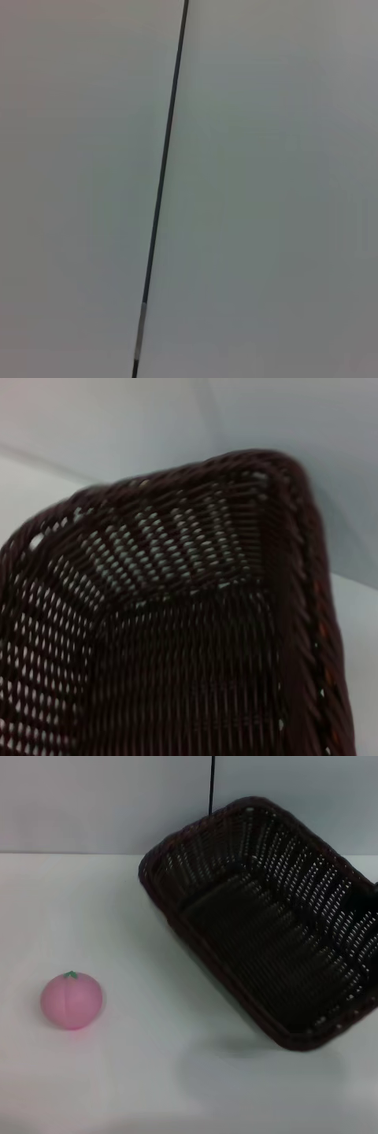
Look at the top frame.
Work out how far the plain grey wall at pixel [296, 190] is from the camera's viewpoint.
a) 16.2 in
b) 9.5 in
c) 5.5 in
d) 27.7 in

a) 16.2 in

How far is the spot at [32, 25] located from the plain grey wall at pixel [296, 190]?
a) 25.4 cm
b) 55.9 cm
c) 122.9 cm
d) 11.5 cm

a) 25.4 cm

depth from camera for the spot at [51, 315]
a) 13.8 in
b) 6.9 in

a) 13.8 in

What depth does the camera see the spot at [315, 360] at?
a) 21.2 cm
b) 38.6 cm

b) 38.6 cm

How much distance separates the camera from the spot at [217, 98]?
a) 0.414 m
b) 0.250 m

a) 0.414 m

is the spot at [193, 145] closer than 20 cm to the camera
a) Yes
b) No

b) No

